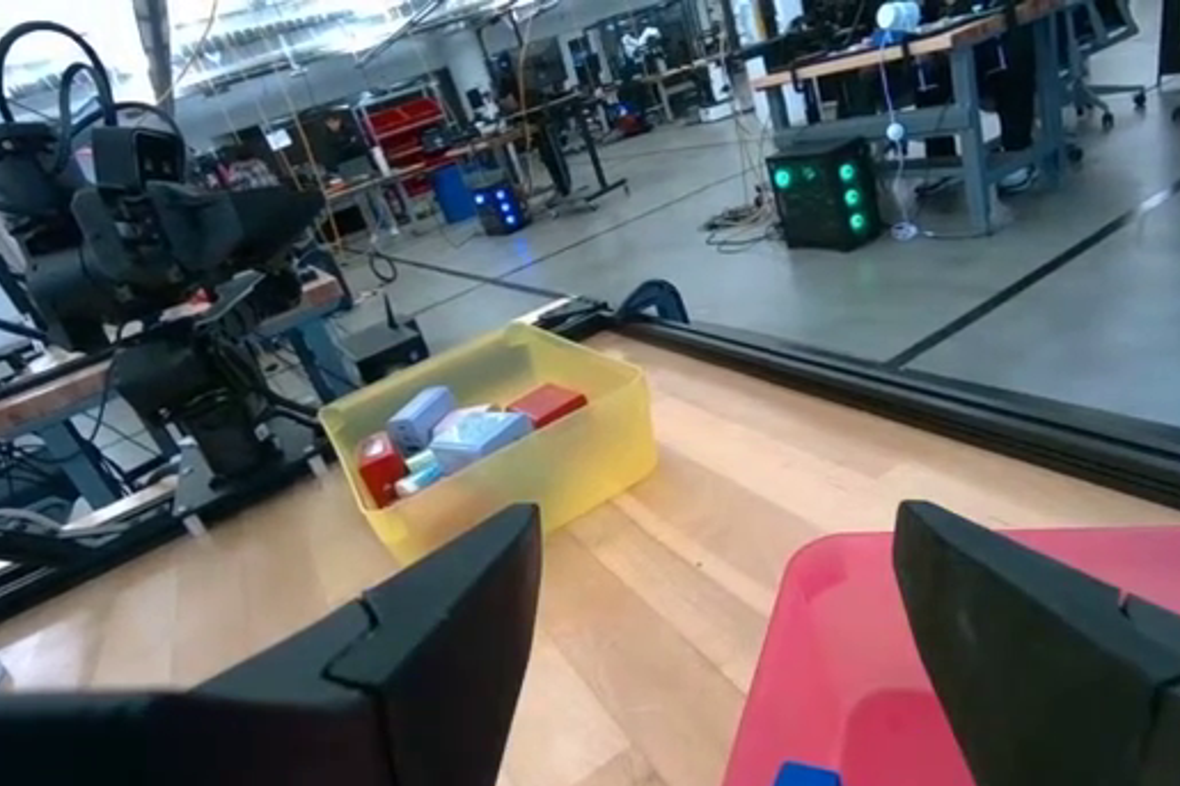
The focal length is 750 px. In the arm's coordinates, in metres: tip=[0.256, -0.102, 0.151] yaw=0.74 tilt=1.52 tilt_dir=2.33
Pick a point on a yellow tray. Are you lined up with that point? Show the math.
Yellow tray: pixel (585, 457)
Spot straight below the gripper: below the picture
Error right in the picture: about -0.097 m
Error up in the picture: about 0.311 m
Picture right, in the arm's axes = (cos(yaw), sin(yaw)) = (cos(0.74), sin(0.74)) = (0.738, 0.674)
Picture up, in the arm's axes = (-sin(yaw), cos(yaw)) = (-0.674, 0.738)
Move = error right * picture right + error up * picture up = -0.097 * (0.738, 0.674) + 0.311 * (-0.674, 0.738) = (-0.281, 0.164) m
New position = tip + move = (0.256, -0.102) + (-0.281, 0.164) = (-0.025, 0.062) m
Distance to move = sqrt((-0.281)^2 + 0.164^2) = 0.325 m
Lined up (within 0.02 m)? 0.325 >= 0.02, so no
